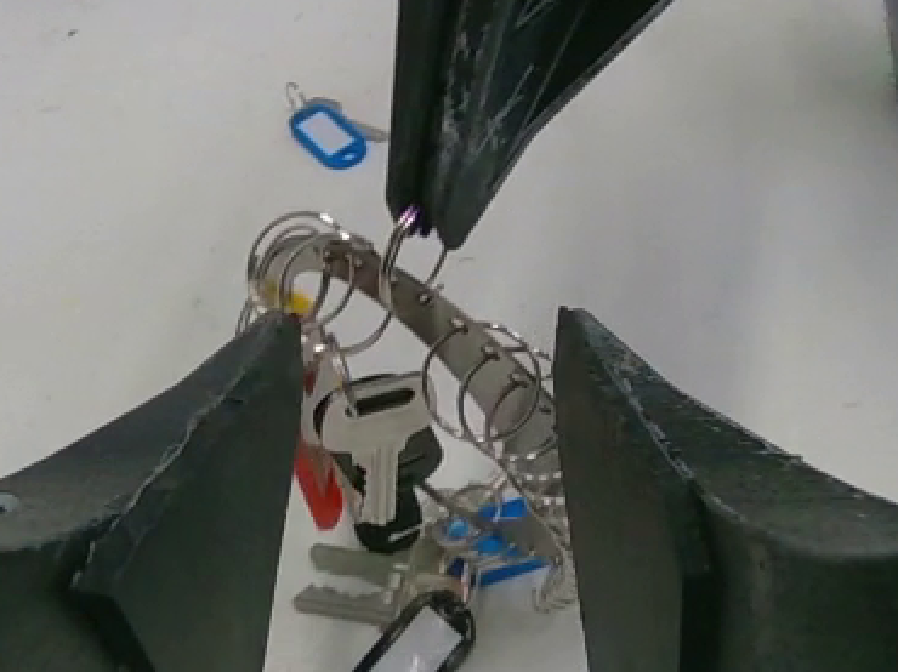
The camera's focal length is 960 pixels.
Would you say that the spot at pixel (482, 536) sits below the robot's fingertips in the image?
yes
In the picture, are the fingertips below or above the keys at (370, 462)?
above
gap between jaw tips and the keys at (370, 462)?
approximately 56 mm
